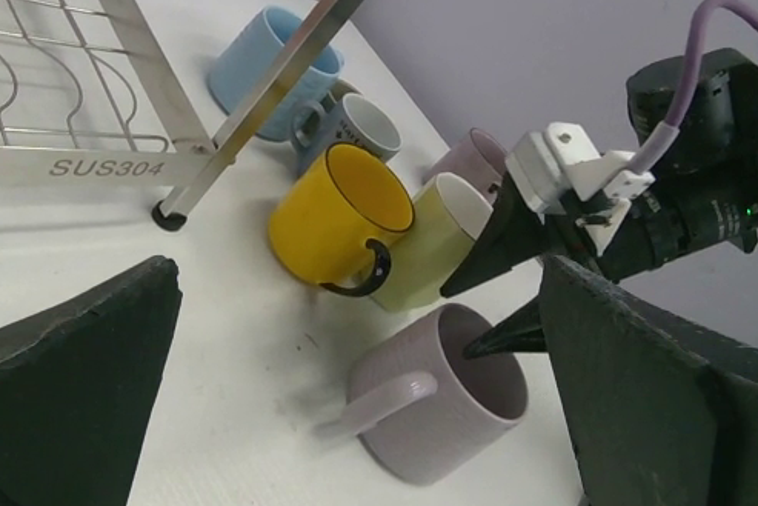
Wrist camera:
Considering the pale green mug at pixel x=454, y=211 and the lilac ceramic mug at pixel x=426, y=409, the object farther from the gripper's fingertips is the pale green mug.
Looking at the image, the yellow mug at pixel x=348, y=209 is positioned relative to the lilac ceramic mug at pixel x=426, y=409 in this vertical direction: up.
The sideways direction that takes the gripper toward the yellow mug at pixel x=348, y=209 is left.
